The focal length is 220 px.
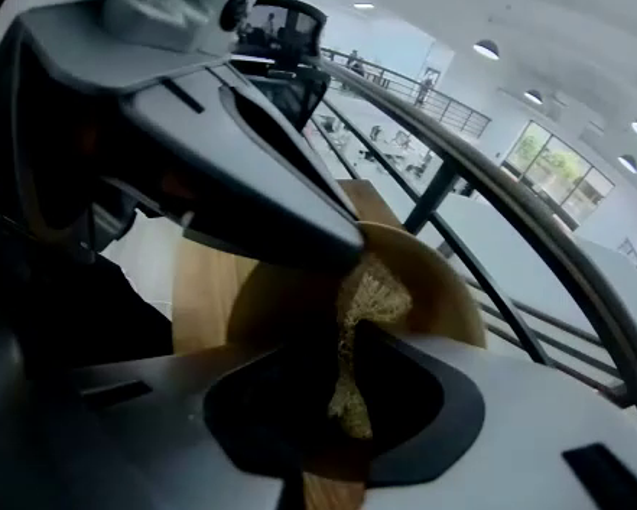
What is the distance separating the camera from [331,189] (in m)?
0.098

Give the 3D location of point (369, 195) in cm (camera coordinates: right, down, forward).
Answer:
(16.7, -19.5, 68.6)

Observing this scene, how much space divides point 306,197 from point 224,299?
14.76 inches

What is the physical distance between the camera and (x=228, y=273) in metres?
0.424

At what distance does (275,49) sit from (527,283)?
2.232m

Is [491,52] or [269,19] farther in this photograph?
[491,52]

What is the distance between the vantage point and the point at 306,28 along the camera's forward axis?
43.7cm

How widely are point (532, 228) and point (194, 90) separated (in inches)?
22.17

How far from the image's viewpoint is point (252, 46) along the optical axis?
431mm

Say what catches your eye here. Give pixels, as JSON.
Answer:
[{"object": "bowl", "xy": [436, 269]}]

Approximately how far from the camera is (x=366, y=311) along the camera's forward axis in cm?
10.9

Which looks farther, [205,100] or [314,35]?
[314,35]

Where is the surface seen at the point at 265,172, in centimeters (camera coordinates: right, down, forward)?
(-1.7, -2.4, 6.2)

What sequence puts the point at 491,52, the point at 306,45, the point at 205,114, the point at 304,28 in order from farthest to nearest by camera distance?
the point at 491,52
the point at 306,45
the point at 304,28
the point at 205,114

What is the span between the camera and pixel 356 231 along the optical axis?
0.304 ft

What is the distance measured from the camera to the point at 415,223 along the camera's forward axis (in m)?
0.662

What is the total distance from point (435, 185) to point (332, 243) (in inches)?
24.26

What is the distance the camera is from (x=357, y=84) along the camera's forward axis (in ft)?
2.568
